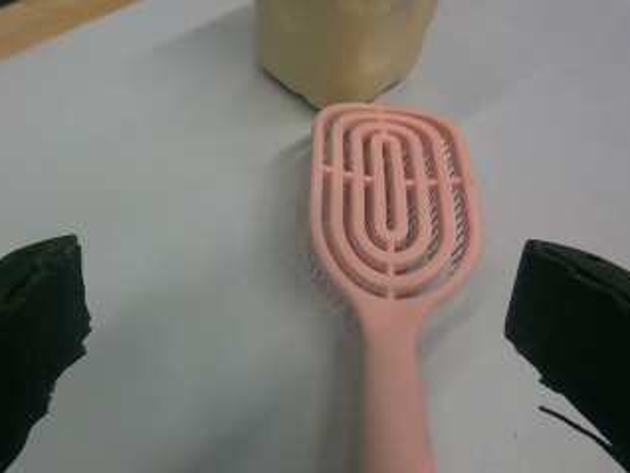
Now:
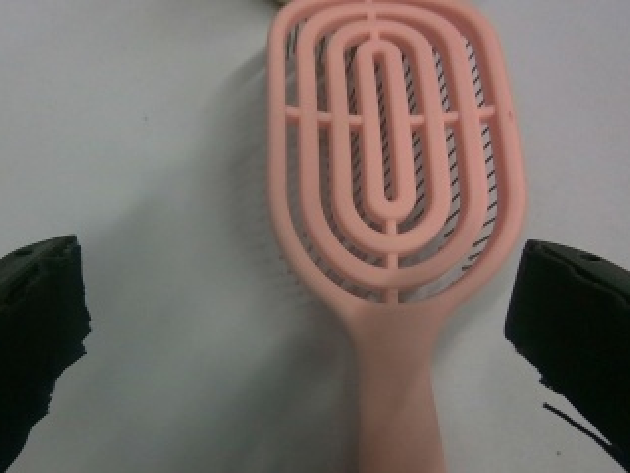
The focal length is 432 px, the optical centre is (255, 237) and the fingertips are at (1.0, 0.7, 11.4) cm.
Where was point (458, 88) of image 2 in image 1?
[437, 165]
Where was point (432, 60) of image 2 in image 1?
[421, 148]
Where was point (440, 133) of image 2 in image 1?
[425, 191]
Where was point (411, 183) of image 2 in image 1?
[404, 221]
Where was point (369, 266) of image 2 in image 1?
[375, 272]
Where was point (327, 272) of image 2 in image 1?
[346, 274]
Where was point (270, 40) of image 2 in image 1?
[313, 129]
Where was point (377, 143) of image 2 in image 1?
[382, 193]
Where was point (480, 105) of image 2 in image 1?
[451, 176]
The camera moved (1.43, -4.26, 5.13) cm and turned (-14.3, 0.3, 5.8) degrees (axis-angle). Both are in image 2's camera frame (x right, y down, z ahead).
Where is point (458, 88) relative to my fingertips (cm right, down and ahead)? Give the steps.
Match in image 1: (437, 165)
Lens distortion: small
Corrected for the turn = (437, 165) rotated by (14.3, -0.3, -5.8) degrees = (435, 27)
Disparity in y = 27 - 88 = -61 px
Pixels from centre = 27 - 237 = -210 px
Depth = (focal length · move down - pixels from centre · move ahead) / disparity = (432 · (-4.26) - (-210) · 5.13) / (-61) = (-1840.32 - (-1077.3)) / (-61) = -763.02 / (-61) = 12.5 cm
Right of the camera = (x - centre x) · depth / focal length = (458 - 255) · 12.5 / 432 = 5.9 cm
Down from the camera = (y - centre y) · depth / focal length = (88 - 237) · 12.5 / 432 = -4.3 cm
From the fingertips = (right, down, depth) - fingertips = (5.9, -4.3, 12.5) - (1.0, 0.7, 11.4) = (4.9, -5.0, 1.1) cm
If I closed now, would that point be between the fingertips? no
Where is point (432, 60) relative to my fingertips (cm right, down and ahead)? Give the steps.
Match in image 1: (421, 148)
Lens distortion: small
Corrected for the turn = (421, 148) rotated by (14.3, -0.3, -5.8) degrees = (417, 9)
Disparity in y = 9 - 60 = -51 px
Pixels from centre = 9 - 237 = -228 px
Depth = (focal length · move down - pixels from centre · move ahead) / disparity = (432 · (-4.26) - (-228) · 5.13) / (-51) = (-1840.32 - (-1169.64)) / (-51) = -670.68 / (-51) = 13.2 cm
Right of the camera = (x - centre x) · depth / focal length = (432 - 255) · 13.2 / 432 = 5.4 cm
Down from the camera = (y - centre y) · depth / focal length = (60 - 237) · 13.2 / 432 = -5.4 cm
From the fingertips = (right, down, depth) - fingertips = (5.4, -5.4, 13.2) - (1.0, 0.7, 11.4) = (4.4, -6.1, 1.8) cm
If I closed now, would that point be between the fingertips? no
